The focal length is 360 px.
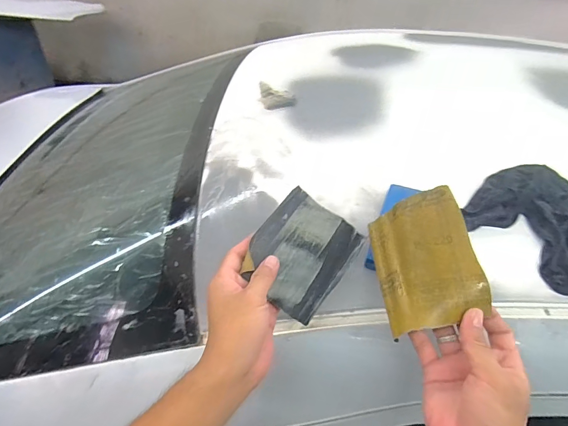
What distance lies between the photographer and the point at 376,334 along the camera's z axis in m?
0.434

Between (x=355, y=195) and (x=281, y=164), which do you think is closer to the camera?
(x=355, y=195)

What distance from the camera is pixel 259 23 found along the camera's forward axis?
8.516 ft

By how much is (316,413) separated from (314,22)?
2.662 meters

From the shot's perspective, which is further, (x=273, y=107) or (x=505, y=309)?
(x=273, y=107)

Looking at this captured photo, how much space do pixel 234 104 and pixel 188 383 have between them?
2.079ft

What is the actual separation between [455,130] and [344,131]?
0.200 m

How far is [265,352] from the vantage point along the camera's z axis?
1.141 ft

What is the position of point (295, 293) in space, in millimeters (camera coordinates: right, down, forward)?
(12, 87, 392)

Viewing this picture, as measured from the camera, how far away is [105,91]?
1306mm

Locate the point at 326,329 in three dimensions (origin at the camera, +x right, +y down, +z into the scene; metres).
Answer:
(0.051, 0.140, 0.441)

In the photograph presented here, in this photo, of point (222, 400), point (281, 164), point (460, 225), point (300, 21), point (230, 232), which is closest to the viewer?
point (222, 400)

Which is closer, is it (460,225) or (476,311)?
(476,311)

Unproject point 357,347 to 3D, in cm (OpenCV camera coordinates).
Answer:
(8.7, 16.1, 43.6)

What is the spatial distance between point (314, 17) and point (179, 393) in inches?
107.33

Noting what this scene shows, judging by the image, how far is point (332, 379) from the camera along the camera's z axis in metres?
0.434

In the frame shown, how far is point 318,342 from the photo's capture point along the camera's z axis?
439 millimetres

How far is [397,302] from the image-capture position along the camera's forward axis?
0.358 m

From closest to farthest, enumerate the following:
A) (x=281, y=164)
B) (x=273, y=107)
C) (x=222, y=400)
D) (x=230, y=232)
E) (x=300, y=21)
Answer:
(x=222, y=400) < (x=230, y=232) < (x=281, y=164) < (x=273, y=107) < (x=300, y=21)

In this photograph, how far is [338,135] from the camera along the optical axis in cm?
68.2

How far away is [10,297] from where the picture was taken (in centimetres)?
59.9

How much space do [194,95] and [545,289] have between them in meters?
0.825

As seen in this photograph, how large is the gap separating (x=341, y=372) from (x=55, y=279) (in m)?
0.480
